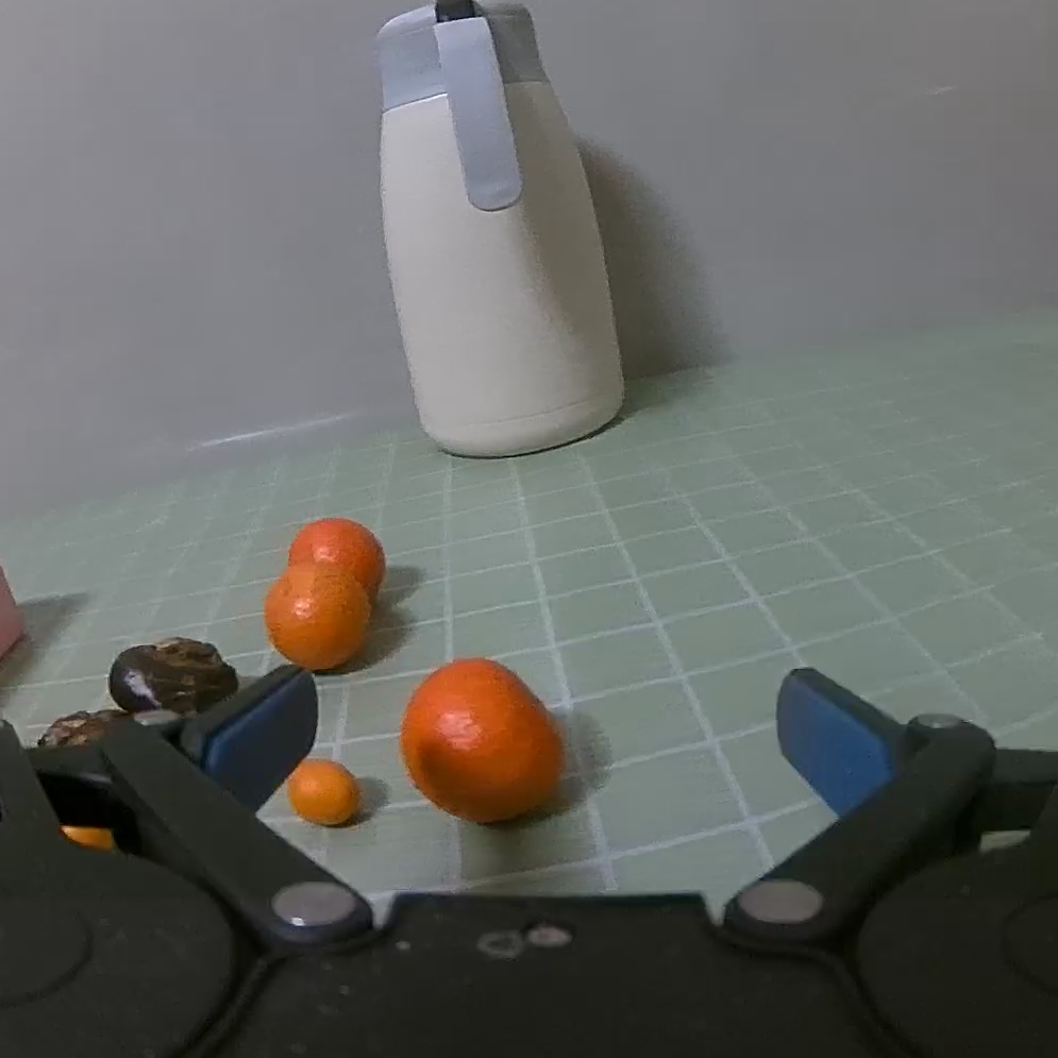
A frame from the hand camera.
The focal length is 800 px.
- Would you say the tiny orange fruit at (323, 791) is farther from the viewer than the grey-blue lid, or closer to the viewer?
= closer
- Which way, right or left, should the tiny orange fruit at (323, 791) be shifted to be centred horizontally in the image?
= right
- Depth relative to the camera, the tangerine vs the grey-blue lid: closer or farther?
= closer
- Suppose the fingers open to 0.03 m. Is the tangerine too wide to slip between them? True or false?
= True
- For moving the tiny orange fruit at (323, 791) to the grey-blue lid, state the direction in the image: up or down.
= up
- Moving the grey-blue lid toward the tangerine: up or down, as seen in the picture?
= down
